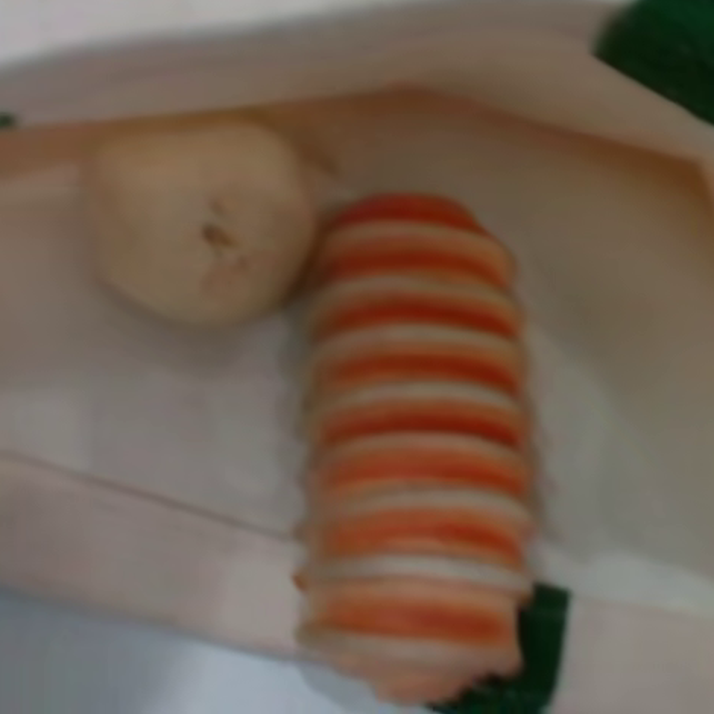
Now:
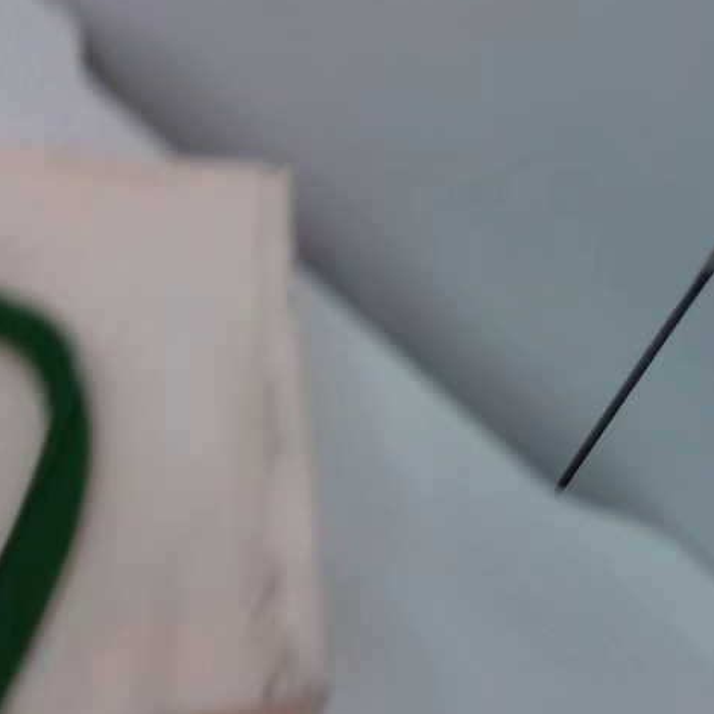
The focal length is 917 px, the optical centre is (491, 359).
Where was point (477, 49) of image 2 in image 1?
out of view
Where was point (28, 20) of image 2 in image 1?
out of view
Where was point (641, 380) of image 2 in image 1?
out of view
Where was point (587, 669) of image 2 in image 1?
out of view
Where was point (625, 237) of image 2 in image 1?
out of view
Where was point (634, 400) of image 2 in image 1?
out of view
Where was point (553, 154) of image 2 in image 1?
out of view
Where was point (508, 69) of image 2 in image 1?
out of view
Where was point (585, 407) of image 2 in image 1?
out of view
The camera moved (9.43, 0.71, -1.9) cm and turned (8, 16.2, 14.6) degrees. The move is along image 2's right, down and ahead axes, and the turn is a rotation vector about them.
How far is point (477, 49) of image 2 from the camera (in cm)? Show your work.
Same point in image 1: out of view, so can't triangulate
Estimated depth ≈ 35.0 cm
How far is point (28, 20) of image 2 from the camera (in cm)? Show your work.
Same point in image 1: out of view, so can't triangulate
Estimated depth ≈ 46.7 cm
